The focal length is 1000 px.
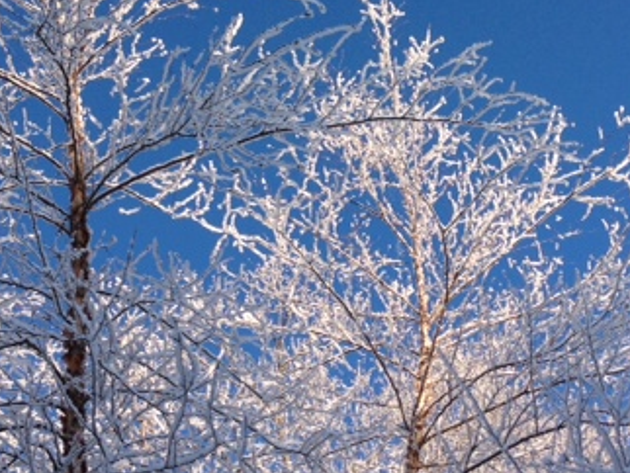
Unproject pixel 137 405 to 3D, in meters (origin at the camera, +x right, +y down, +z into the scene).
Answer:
(-0.87, 0.83, 5.04)

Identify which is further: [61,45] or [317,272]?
[317,272]

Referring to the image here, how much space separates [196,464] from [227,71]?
5.00 ft

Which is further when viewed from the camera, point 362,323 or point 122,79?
point 362,323

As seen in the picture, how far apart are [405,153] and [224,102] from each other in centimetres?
255

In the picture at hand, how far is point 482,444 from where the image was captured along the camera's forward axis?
16.9ft

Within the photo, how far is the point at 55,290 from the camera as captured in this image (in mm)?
3650

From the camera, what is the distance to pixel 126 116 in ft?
14.2

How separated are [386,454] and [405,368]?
28.6 inches

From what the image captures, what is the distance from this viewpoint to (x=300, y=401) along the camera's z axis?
17.0ft

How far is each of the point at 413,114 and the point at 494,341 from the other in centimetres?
203

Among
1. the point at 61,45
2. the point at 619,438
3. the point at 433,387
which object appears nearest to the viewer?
the point at 619,438

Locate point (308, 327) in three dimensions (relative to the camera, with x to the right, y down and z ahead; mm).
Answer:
(-41, 557, 6243)

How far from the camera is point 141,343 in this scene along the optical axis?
388cm

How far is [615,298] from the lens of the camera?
5.55 meters

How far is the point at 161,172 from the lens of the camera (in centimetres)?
441

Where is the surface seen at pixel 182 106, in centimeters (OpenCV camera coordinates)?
(-53, -53, 404)

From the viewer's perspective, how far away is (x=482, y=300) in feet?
19.9

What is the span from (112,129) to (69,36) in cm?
46

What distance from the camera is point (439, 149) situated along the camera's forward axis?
20.9ft

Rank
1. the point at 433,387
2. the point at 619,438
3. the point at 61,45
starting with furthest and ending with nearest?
the point at 433,387
the point at 61,45
the point at 619,438

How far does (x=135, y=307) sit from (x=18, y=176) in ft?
2.22

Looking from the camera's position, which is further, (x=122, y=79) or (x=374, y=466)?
(x=374, y=466)
